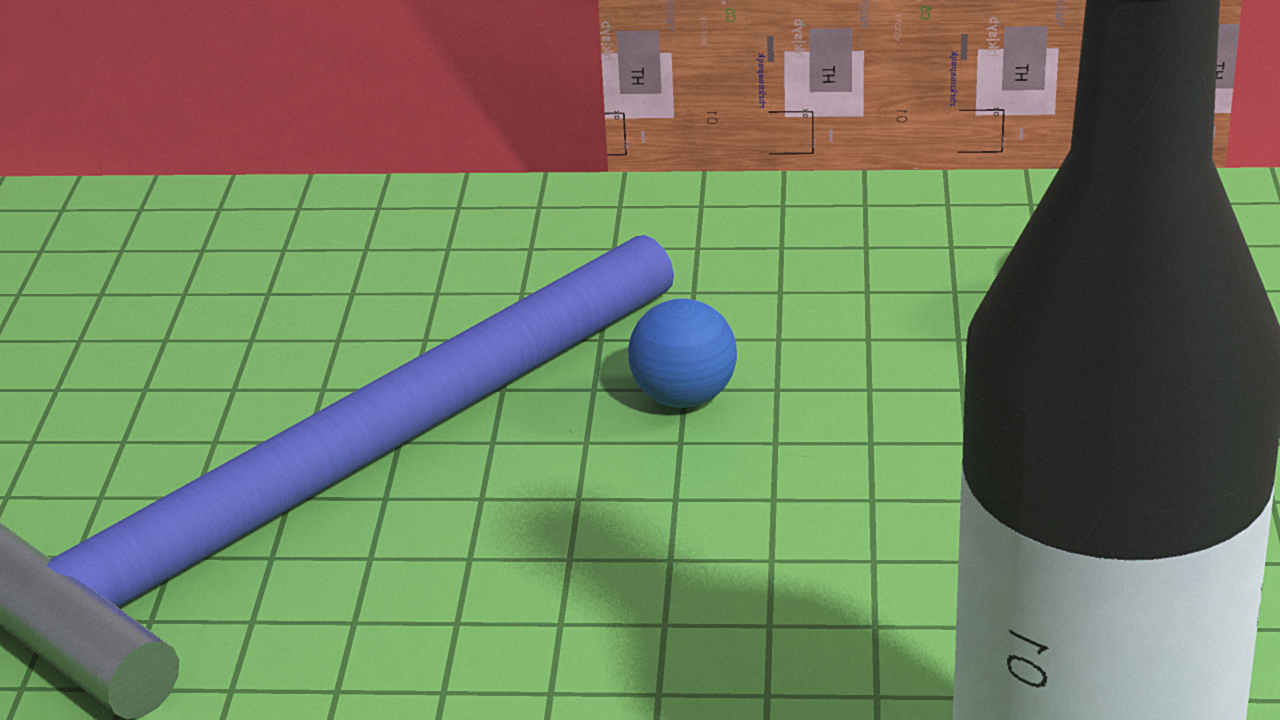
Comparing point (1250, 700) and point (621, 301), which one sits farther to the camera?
point (621, 301)

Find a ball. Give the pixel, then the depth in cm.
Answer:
(682, 353), 87.8 cm

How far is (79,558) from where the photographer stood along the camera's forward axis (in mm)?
802

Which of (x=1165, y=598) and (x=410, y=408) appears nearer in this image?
(x=1165, y=598)

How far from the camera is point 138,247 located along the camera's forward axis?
101.9cm

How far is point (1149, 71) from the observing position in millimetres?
534

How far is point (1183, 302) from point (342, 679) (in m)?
0.337

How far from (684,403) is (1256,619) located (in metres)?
0.310

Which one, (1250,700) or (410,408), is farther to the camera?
(410,408)

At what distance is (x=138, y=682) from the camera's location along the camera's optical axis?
76.7cm

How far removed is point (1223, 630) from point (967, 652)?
66 millimetres

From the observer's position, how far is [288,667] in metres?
0.791

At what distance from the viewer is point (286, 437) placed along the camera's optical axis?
854 mm

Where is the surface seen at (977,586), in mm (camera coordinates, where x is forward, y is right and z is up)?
(613, 84, -56)

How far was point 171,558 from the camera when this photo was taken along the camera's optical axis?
818mm

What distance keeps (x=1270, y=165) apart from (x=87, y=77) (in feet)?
4.225

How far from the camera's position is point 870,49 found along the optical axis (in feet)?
7.096

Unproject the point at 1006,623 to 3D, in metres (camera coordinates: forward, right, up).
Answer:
(0.606, 0.090, -0.065)
